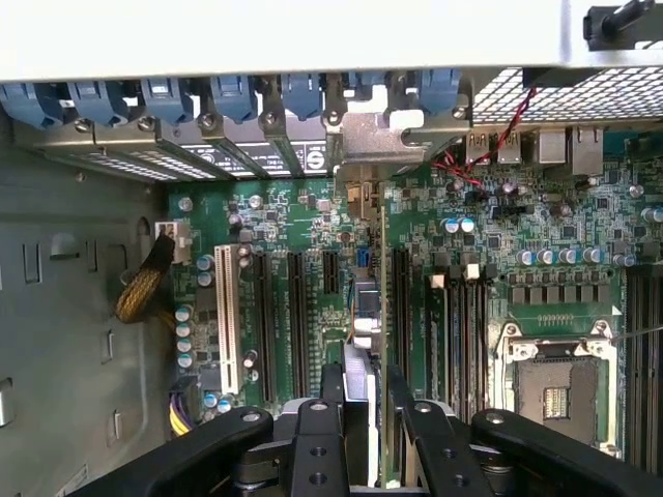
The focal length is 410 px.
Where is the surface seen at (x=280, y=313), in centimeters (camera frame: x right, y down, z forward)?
(-3.0, 3.6, 24.5)

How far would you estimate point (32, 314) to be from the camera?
14.0cm

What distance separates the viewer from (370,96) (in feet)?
0.429

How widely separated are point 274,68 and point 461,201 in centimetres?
17.8

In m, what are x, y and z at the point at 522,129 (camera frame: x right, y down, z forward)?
(0.102, -0.066, 0.215)

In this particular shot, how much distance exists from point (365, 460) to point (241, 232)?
155 mm

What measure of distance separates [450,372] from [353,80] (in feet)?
0.606

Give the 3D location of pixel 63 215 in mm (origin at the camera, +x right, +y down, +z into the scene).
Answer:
(-105, -15, 158)

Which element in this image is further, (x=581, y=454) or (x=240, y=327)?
(x=240, y=327)

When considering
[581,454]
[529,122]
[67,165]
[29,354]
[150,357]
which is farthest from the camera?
[150,357]

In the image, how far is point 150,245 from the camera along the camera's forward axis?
23.4 centimetres

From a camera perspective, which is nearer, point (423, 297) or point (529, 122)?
point (529, 122)

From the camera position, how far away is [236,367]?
0.769 ft

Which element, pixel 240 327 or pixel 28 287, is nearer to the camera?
pixel 28 287

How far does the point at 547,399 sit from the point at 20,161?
28.9 cm

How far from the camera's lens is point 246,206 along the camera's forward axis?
24.2 centimetres

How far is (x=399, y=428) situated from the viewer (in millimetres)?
110

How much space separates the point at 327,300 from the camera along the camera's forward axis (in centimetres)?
24.5

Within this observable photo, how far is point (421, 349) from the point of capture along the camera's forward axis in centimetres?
24.6

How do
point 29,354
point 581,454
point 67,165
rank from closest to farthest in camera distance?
point 581,454 < point 29,354 < point 67,165

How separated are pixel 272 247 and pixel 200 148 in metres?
0.097

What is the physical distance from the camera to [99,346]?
0.180 m

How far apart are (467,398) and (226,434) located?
193 mm
